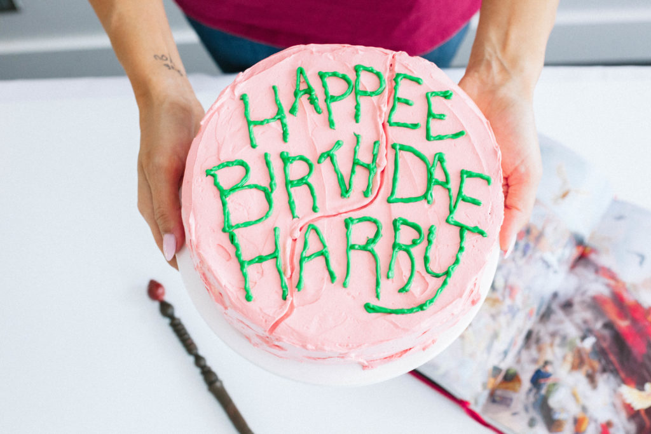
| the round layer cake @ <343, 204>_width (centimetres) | 22.4 |
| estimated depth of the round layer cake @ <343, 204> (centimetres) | 45.3 |
